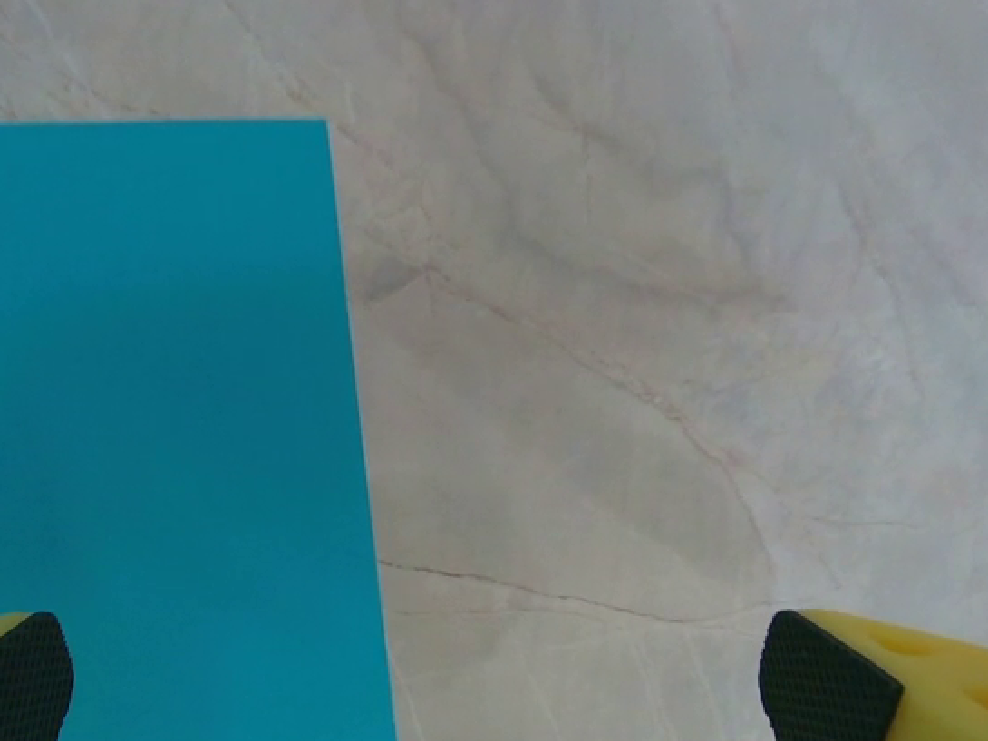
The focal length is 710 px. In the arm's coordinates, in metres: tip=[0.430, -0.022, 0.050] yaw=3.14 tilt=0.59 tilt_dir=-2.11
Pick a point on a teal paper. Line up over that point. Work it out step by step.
Teal paper: pixel (100, 430)
Spot straight below the gripper: (355, 594)
Error right in the image ≈ -0.040 m
Error up in the image ≈ 0.029 m
Image right, in the arm's axes = (cos(yaw), sin(yaw)) = (cos(3.14), sin(3.14)) = (-1.000, 0.002)
Image up, in the arm's axes = (-sin(yaw), cos(yaw)) = (-0.002, -1.000)
Move = error right · image right + error up · image up = -0.040 · (-1.000, 0.002) + 0.029 · (-0.002, -1.000) = (0.040, -0.029) m
New position = tip + move = (0.430, -0.022) + (0.040, -0.029) = (0.470, -0.051) m
Distance to move = √(0.040² + (-0.029)²) = 0.049 m
Already lined up (within 0.02 m)? 0.049 ≥ 0.02, so no
